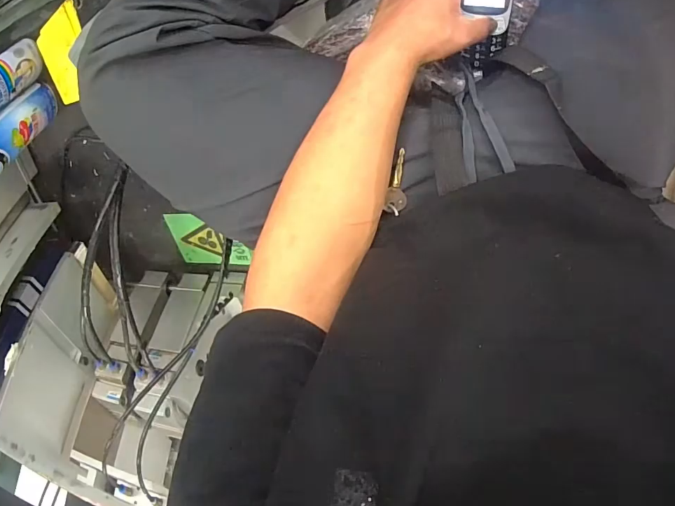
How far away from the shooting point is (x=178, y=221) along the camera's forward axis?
0.612 meters

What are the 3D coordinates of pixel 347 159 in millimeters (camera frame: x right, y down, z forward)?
(6, -64, 296)

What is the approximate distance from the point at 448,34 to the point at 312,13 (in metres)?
0.522

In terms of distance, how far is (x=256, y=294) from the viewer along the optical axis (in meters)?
0.285

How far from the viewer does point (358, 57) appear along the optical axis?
0.316 metres

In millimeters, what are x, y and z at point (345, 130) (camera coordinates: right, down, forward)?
(3, -86, 300)

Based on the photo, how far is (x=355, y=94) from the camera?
304 mm

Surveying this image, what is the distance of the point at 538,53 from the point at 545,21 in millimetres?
38

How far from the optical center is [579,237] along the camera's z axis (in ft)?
0.759

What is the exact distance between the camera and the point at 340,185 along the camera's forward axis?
293 millimetres

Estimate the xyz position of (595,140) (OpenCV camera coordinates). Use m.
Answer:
(0.190, -0.086, 0.272)

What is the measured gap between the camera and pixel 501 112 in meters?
0.318

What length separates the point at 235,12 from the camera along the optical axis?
30.8cm

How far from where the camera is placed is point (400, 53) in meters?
0.303
